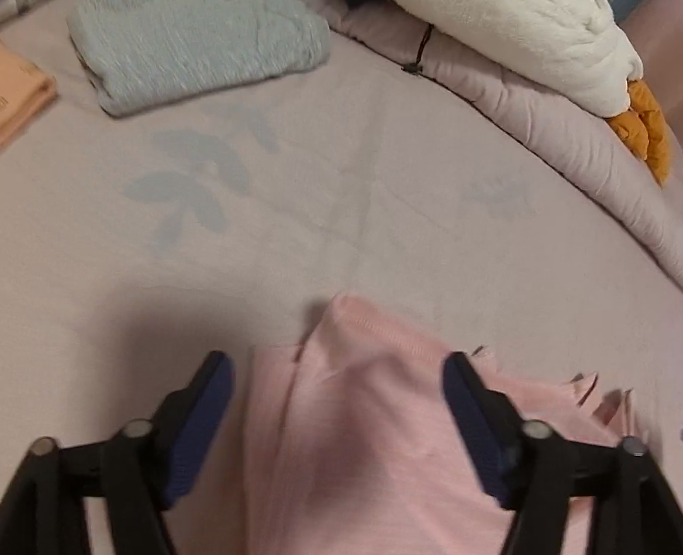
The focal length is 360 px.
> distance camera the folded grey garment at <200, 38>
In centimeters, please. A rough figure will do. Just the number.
24
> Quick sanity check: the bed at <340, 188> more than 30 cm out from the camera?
no
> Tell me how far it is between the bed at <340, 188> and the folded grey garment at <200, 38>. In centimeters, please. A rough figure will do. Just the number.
19
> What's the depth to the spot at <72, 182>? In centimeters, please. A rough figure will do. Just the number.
18
